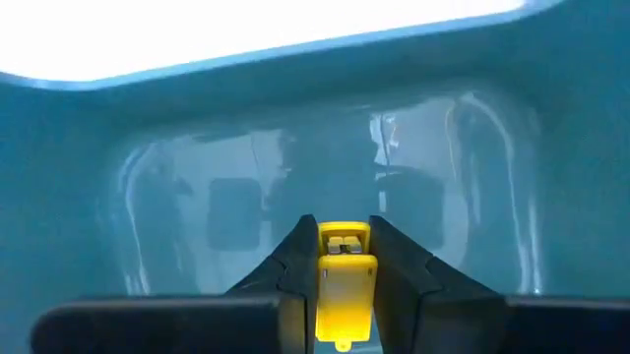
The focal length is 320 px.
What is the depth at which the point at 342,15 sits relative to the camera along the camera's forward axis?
0.441ft

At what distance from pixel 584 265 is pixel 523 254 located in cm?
2.1

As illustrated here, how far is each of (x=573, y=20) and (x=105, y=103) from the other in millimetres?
144

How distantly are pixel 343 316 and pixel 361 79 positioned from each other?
0.261 feet

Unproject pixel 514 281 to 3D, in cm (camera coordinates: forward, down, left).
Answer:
(13.9, 4.7, -8.8)

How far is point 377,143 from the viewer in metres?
0.132

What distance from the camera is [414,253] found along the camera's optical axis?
0.077 metres

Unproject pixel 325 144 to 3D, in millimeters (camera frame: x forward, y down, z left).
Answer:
(131, -13, -4)

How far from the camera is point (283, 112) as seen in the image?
0.128 metres

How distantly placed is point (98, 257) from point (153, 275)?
0.90 inches

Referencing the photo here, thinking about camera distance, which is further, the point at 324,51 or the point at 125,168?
the point at 125,168

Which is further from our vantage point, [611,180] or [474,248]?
[474,248]

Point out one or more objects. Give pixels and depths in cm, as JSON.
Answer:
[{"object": "small yellow stapler", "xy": [344, 280], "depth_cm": 8.1}]

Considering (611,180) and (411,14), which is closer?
(611,180)

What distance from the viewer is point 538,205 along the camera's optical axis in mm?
133

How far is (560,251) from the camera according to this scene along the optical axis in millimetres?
129

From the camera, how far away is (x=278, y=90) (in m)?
0.116

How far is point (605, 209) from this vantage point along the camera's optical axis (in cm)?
11.0
